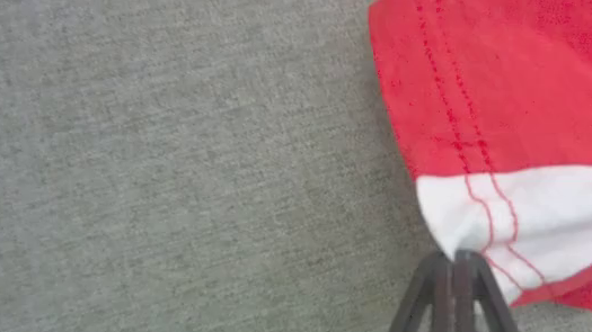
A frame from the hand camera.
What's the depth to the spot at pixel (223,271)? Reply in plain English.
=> The distance between the camera and the spot at pixel (223,271) comes out to 13.9 cm.
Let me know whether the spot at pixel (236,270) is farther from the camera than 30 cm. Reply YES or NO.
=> NO
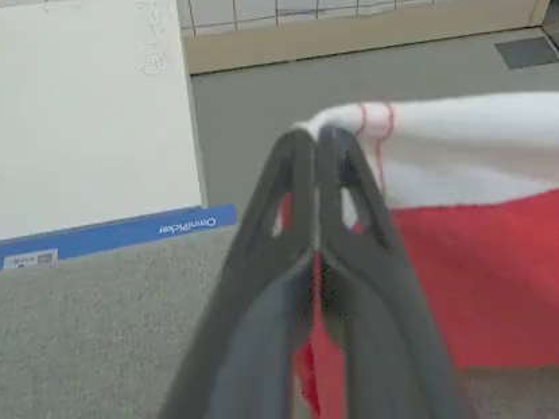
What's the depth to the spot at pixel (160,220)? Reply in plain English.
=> The distance between the camera and the spot at pixel (160,220) comes out to 53.7 cm.
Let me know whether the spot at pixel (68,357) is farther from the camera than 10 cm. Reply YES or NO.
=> YES
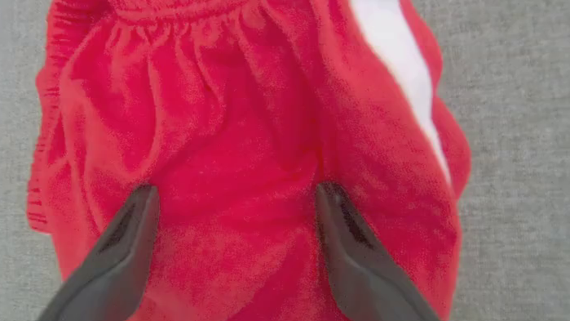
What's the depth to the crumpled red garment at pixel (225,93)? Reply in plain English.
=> The distance between the camera and the crumpled red garment at pixel (225,93) comes out to 10.6 cm.
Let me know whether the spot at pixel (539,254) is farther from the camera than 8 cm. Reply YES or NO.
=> YES
